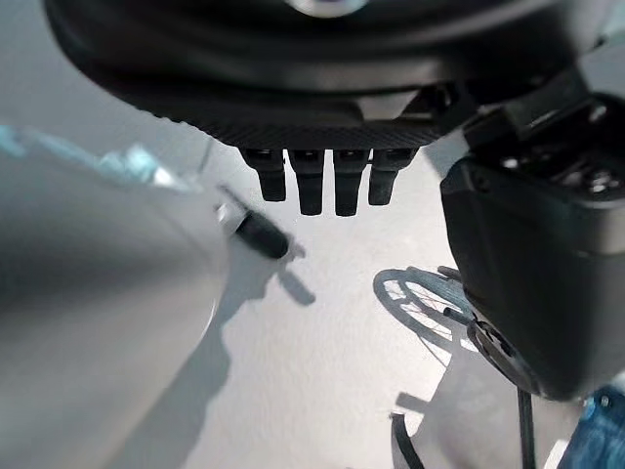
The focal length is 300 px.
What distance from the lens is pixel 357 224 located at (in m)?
0.59

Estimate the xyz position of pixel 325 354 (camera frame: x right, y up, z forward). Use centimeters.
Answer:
(-0.6, -22.8, 61.2)

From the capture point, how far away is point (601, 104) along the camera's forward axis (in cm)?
4.9

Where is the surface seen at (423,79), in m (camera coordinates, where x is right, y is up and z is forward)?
(0.016, 0.027, 0.050)

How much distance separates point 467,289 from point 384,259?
1.757 feet

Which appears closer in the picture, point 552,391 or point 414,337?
point 552,391

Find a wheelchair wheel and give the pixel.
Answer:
[448, 289]

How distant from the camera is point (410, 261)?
619 millimetres

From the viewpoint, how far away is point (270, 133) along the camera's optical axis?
0.218 feet

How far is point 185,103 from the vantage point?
54 millimetres

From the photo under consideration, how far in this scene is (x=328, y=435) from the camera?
630mm

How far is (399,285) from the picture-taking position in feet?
2.03

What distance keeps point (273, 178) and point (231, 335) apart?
50.5 centimetres

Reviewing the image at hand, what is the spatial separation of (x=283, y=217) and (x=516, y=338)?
520 mm

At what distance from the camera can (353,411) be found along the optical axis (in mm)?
634

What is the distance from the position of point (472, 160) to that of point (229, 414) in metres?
0.68

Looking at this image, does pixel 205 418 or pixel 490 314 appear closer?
pixel 490 314
